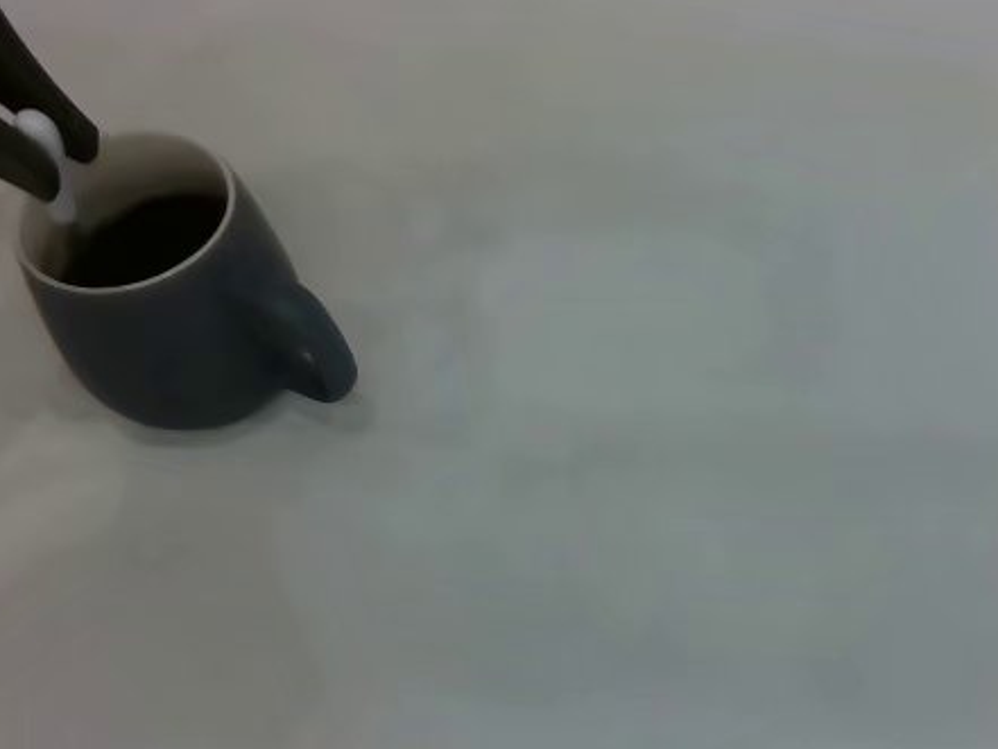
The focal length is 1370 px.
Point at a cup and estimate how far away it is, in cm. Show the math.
Location: (186, 347)
Edge pixels: (70, 367), (272, 235)
Size in pixels = sqrt((272 - 70)^2 + (367 - 235)^2) = 241 px
Physical size: about 10.5 cm
Depth = focal length * physical size / size in pixels = 1370 * 10.5 / 241 = 59.7 cm
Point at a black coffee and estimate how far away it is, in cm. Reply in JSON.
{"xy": [157, 234], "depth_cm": 60.8}
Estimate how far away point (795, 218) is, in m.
0.70
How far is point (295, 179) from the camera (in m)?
0.71
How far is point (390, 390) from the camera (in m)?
0.65
